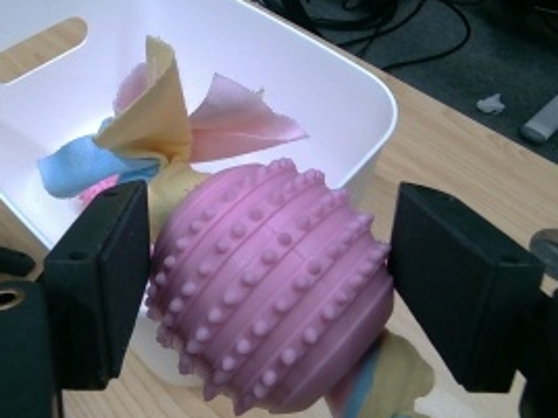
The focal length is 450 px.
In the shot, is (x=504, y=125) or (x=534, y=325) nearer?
(x=534, y=325)

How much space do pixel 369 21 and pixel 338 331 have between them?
169.5 centimetres

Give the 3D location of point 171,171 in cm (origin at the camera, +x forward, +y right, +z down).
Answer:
(10.2, -2.5, -0.9)

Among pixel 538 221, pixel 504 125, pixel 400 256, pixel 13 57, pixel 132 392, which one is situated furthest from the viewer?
pixel 504 125

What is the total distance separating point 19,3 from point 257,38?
0.550ft

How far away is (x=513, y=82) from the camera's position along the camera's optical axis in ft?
4.889

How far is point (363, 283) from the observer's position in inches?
3.39

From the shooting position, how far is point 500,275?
0.069 meters

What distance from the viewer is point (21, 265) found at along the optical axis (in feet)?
1.010

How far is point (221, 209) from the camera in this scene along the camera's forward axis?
8.8 centimetres

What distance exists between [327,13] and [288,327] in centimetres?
172.0

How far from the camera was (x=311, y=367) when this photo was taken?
0.264 ft

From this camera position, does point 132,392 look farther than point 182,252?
Yes

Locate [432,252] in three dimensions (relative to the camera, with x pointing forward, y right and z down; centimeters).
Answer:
(8.4, 2.7, 0.8)

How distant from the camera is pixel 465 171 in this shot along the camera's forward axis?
41.0 cm

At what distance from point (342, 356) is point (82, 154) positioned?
68 millimetres

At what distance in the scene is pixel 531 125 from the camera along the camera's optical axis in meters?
1.326

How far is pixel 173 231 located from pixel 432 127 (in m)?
0.394

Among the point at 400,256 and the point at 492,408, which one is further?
the point at 492,408

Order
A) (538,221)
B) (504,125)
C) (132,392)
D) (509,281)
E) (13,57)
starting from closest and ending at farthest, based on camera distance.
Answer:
(509,281), (132,392), (538,221), (13,57), (504,125)

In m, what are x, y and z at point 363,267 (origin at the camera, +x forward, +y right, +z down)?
(0.086, 0.015, 0.011)

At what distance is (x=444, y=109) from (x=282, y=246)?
16.47 inches

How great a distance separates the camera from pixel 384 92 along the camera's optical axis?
0.795 feet
